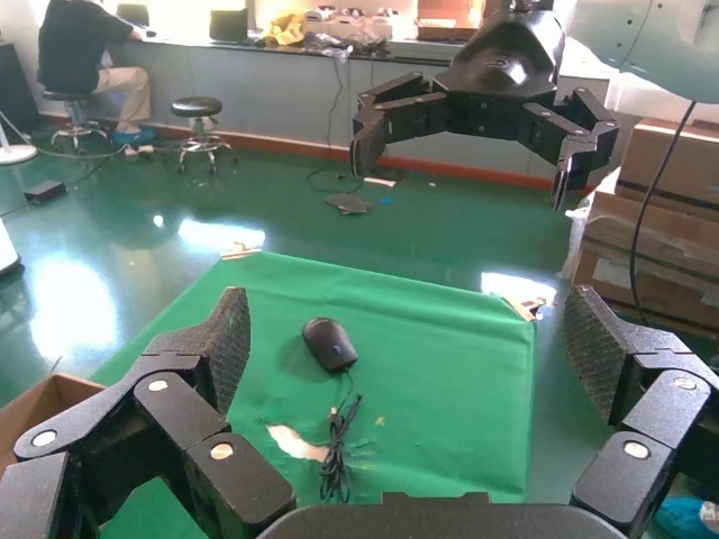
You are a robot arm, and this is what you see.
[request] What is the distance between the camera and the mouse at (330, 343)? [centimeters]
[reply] Estimated at 73 centimeters.
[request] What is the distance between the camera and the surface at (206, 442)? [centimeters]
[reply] Estimated at 9 centimeters.
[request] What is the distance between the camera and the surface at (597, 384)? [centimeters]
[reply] Estimated at 13 centimeters.
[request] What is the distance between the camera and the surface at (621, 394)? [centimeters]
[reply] Estimated at 12 centimeters.
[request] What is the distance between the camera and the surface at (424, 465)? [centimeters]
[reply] Estimated at 58 centimeters.
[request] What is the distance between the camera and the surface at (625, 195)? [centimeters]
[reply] Estimated at 188 centimeters.
